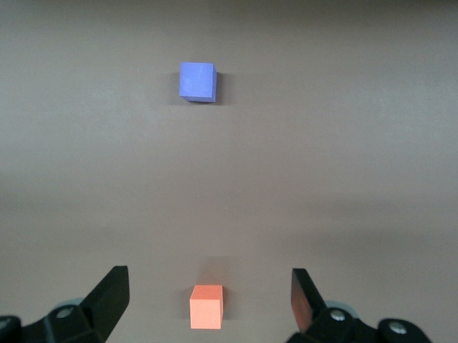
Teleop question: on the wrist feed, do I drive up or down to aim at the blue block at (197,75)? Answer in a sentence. In image space, the end effector points at the blue block at (197,75) after moving up.
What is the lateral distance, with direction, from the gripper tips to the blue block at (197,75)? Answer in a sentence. The horizontal offset in the image from the tool tip to the blue block at (197,75) is 1.8 inches to the left.
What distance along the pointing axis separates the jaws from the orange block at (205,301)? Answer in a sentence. The axial distance from the jaws to the orange block at (205,301) is 14.2 inches.
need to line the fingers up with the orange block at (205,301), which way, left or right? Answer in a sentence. Horizontally, the orange block at (205,301) is offset from the gripper to the left.
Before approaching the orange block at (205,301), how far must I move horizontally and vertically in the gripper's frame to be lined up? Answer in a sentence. The alignment correction needed for the orange block at (205,301) in the gripper frame is 1.4 inches to the left and 9.5 inches down.
